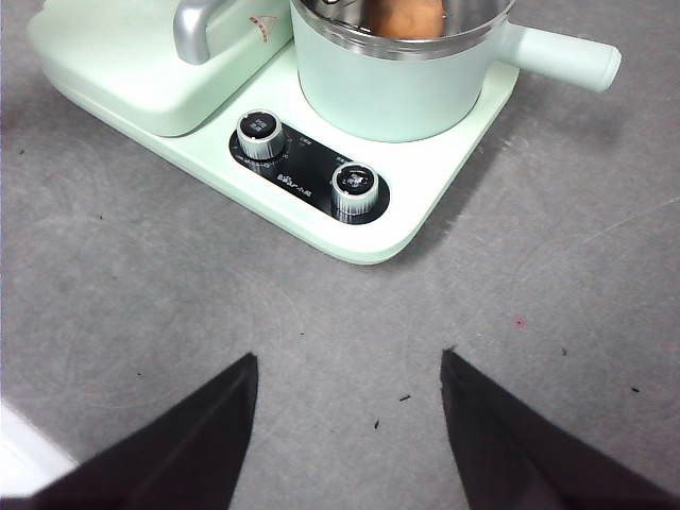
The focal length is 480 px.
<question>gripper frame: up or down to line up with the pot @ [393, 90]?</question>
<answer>Up</answer>
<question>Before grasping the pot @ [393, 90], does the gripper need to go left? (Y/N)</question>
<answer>N</answer>
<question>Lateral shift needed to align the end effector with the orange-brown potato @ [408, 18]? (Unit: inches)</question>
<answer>Right by 1.6 in</answer>
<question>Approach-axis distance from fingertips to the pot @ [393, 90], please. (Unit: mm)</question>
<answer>About 240 mm</answer>
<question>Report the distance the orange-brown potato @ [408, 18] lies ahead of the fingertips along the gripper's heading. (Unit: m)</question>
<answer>About 0.260 m</answer>
